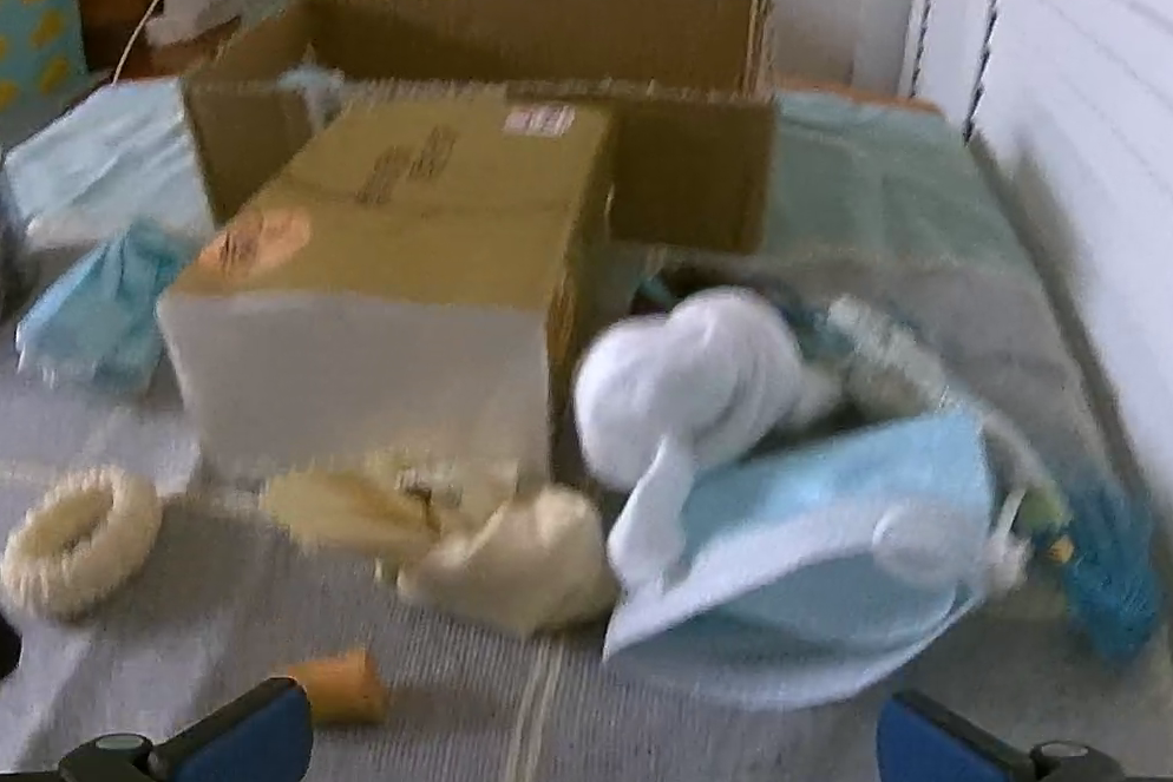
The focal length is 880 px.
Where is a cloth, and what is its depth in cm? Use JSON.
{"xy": [683, 391], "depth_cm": 17.7}
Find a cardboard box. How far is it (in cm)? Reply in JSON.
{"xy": [394, 295], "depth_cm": 18.3}
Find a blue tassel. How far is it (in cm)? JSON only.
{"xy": [1102, 551], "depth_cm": 20.1}
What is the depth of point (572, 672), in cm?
18.4
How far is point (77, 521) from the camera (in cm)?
20.2
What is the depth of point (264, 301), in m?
0.185
